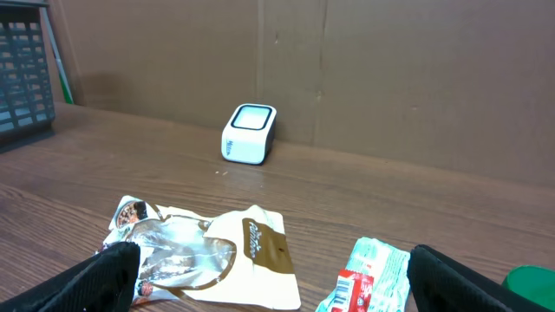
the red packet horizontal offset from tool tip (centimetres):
right: 8.0
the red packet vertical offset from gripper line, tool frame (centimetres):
down: 16.0
